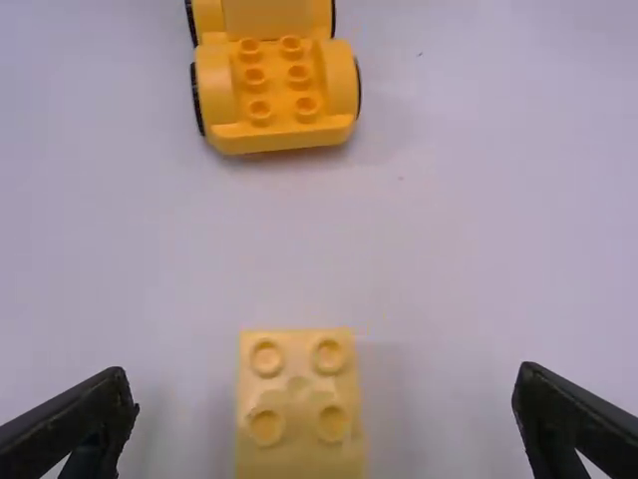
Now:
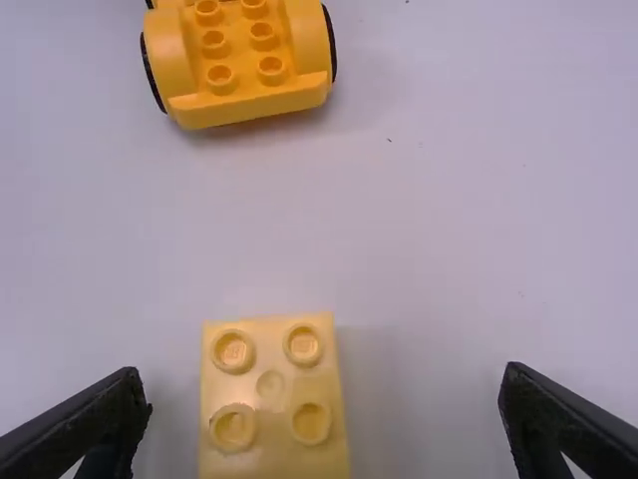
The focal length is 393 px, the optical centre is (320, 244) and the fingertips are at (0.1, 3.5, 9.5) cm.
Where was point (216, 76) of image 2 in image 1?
[256, 109]
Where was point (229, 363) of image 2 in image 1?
[262, 368]
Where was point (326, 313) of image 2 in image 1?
[349, 329]
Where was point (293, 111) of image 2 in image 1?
[321, 145]
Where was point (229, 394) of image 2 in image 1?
[262, 395]
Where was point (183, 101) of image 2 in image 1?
[225, 129]
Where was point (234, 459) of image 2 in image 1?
[268, 452]
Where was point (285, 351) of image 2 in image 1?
[312, 360]
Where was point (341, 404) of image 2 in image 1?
[360, 408]
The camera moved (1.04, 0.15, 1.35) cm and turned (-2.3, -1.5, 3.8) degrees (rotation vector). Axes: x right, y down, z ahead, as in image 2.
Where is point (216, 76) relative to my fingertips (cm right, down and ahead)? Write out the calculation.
In image 1: (256, 109)
Lens distortion: small
Without the rotation = (256, 109) rotated by (2.3, 1.5, -3.8) degrees = (256, 96)
Parallax in x = 256 − 216 = 40 px
Pixels from centre = 256 − 320 = -64 px
Depth = (focal length × move right − pixels from centre × move ahead) ÷ parallax = (393 × 1.04 − (-64) × 1.35) ÷ 40 = (408.72 − (-86.4)) ÷ 40 = 495.12 ÷ 40 = 12.4 cm
Right of the camera = (x − centre x) × depth ÷ focal length = (216 − 320) × 12.4 ÷ 393 = -3.3 cm
Down from the camera = (y − centre y) × depth ÷ focal length = (76 − 244) × 12.4 ÷ 393 = -5.3 cm
From the fingertips = (right, down, depth) − fingertips = (-3.3, -5.3, 12.4) − (0.1, 3.5, 9.5) = (-3.4, -8.8, 2.9) cm
Would closing now pinch that exact spot? no
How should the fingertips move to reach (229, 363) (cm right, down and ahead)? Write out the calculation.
In image 1: (262, 368)
Lens distortion: small
Without the rotation = (262, 368) rotated by (2.3, 1.5, -3.8) degrees = (281, 354)
Parallax in x = 281 − 229 = 52 px
Pixels from centre = 281 − 320 = -39 px
Depth = (focal length × move right − pixels from centre × move ahead) ÷ parallax = (393 × 1.04 − (-39) × 1.35) ÷ 52 = (408.72 − (-52.65)) ÷ 52 = 461.37 ÷ 52 = 8.9 cm
Right of the camera = (x − centre x) × depth ÷ focal length = (229 − 320) × 8.9 ÷ 393 = -2.1 cm
Down from the camera = (y − centre y) × depth ÷ focal length = (363 − 244) × 8.9 ÷ 393 = 2.7 cm
From the fingertips = (right, down, depth) − fingertips = (-2.1, 2.7, 8.9) − (0.1, 3.5, 9.5) = (-2.2, -0.8, -0.6) cm
Would closing now pinch that exact spot? maybe
